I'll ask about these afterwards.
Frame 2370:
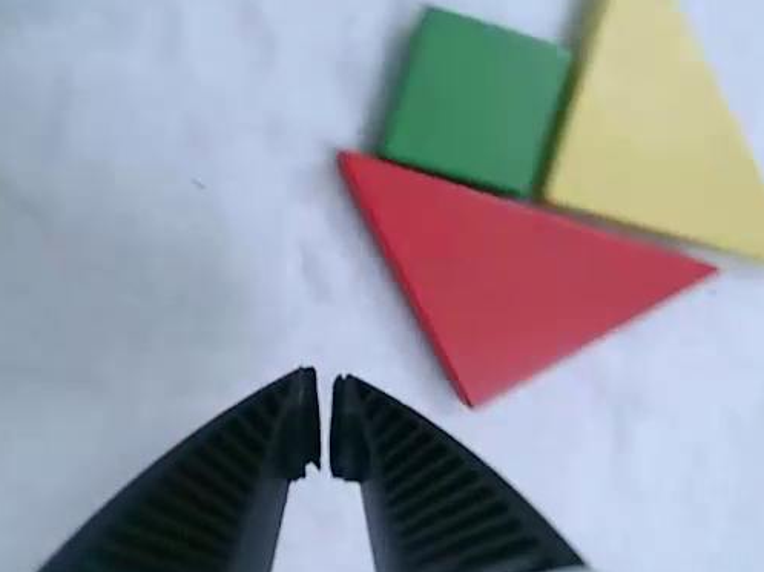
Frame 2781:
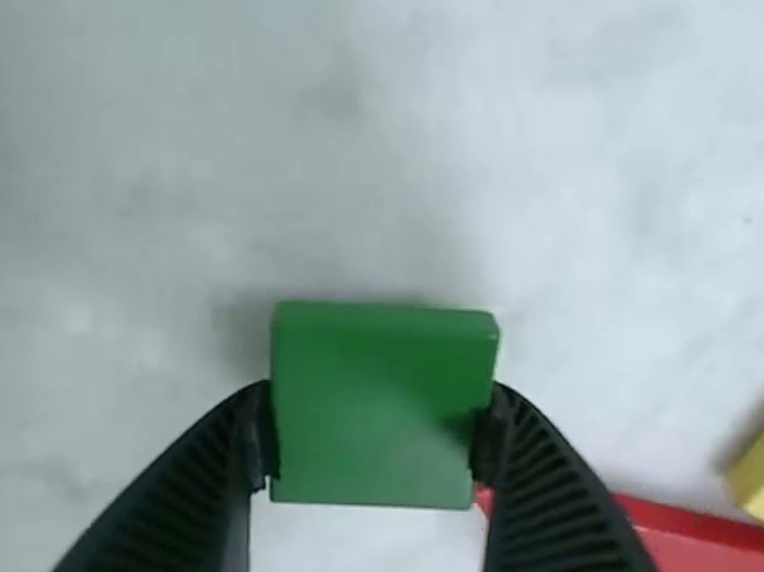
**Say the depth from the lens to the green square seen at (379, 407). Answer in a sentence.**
The z-distance from the camera to the green square seen at (379, 407) is 4.6 inches.

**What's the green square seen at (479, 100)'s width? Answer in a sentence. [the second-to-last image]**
To grasp the green square seen at (479, 100), the gripper must open about 1.5 inches.

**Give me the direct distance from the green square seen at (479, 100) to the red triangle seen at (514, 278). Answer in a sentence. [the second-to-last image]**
Between the green square seen at (479, 100) and the red triangle seen at (514, 278), the distance is 1.7 inches.

